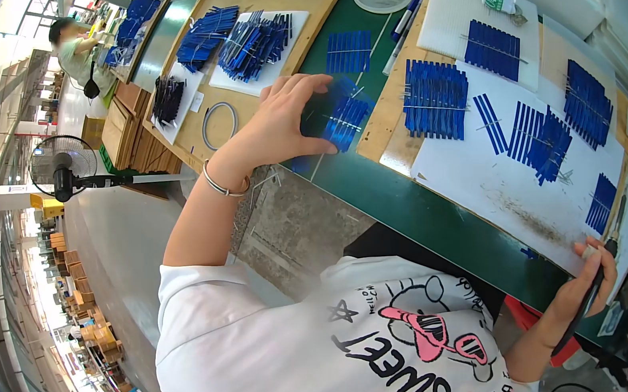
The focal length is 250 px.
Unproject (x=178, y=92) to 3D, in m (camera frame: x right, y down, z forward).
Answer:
(-0.283, -0.212, 0.420)

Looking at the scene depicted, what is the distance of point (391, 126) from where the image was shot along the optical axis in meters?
0.26

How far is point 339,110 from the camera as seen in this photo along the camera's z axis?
0.31 m

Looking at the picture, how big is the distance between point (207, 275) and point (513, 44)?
1.533ft

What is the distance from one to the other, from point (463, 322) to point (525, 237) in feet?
0.44

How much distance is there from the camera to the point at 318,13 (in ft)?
0.98

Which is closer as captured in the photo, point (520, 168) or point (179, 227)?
point (520, 168)

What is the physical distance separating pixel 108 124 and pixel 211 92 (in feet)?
4.97

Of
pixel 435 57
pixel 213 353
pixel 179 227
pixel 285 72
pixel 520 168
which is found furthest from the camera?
pixel 285 72

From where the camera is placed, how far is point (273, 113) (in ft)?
0.84

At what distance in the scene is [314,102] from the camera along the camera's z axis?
1.066 ft

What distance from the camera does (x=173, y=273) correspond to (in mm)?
257

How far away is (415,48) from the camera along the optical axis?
239mm

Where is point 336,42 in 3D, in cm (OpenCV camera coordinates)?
(3.1, -22.2, 30.4)

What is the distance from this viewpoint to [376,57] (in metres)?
0.28

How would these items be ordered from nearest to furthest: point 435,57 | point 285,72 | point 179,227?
point 435,57, point 179,227, point 285,72

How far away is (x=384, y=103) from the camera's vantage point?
0.26m

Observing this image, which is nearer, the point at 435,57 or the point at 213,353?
the point at 213,353

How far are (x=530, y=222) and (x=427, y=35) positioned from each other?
25.0 cm

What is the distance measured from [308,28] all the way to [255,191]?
1083mm

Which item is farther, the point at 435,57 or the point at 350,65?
the point at 350,65

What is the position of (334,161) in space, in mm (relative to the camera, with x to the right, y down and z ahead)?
(27, -46, 321)

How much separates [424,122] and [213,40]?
1.319 ft
